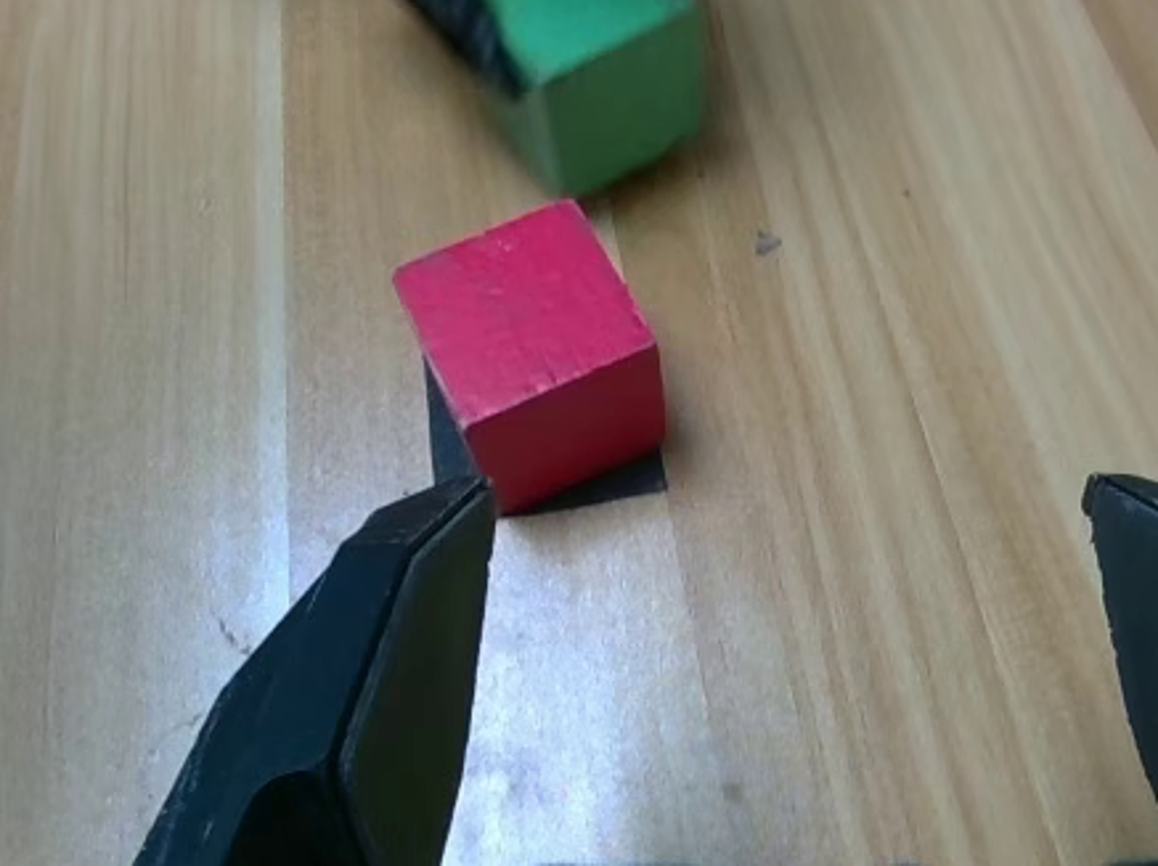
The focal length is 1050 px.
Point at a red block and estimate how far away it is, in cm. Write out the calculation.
Pixel: (533, 335)
Edge pixels: (487, 230), (596, 472)
Size in pixels = √((596 - 487)² + (472 - 230)²) = 265 px
Real size ≈ 5.2 cm
Depth = focal length × real size / size in pixels = 1050 × 5.2 / 265 = 20.6 cm
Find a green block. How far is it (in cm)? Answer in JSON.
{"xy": [600, 17], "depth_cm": 22.6}
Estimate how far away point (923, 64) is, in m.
0.275
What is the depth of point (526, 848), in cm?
18.6
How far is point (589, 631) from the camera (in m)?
0.205
